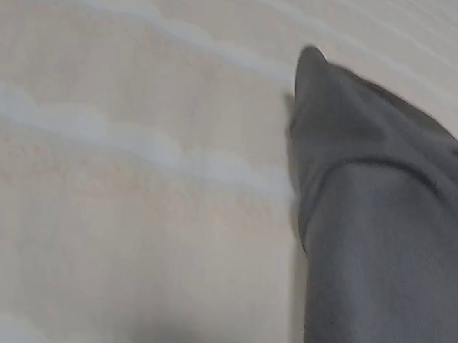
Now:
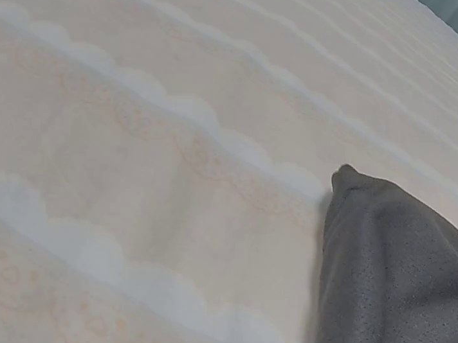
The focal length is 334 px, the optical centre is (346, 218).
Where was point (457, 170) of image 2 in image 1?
[382, 41]
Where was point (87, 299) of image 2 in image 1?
[85, 156]
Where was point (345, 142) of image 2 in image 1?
[274, 21]
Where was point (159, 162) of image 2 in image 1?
[119, 50]
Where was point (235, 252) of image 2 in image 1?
[196, 108]
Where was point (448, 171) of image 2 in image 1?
[374, 42]
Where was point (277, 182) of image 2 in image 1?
[220, 55]
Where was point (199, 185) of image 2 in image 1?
[155, 63]
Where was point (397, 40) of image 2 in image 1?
out of view
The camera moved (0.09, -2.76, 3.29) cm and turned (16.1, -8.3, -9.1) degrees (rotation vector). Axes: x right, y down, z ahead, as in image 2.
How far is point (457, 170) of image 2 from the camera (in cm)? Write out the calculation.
Same point in image 1: (382, 41)
Lens distortion: too large to triangulate
Estimated depth ≈ 26.8 cm
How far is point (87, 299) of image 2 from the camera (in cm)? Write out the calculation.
Same point in image 1: (85, 156)
Lens distortion: too large to triangulate
Estimated depth ≈ 7.8 cm
